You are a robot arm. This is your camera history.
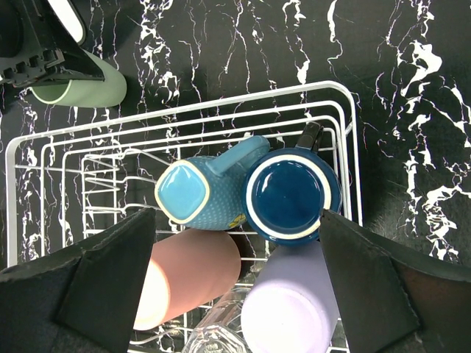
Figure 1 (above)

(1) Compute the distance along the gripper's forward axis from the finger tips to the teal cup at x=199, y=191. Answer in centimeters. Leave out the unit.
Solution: 6.7
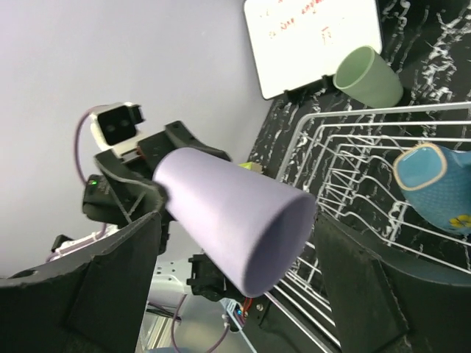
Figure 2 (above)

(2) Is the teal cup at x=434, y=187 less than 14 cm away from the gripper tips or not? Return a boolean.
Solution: False
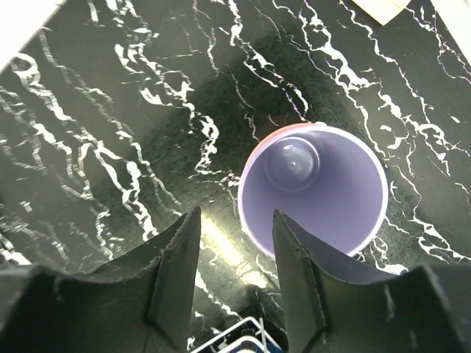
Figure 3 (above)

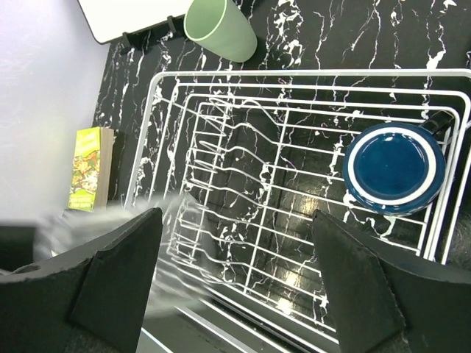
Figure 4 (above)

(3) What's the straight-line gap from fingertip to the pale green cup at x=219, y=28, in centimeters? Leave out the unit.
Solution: 32.8
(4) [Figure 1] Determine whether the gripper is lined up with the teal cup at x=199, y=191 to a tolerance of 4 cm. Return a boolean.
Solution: False
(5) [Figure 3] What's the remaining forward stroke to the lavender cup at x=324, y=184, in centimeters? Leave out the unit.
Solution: 9.1
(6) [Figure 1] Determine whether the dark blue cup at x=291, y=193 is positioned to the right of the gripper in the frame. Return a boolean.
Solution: True
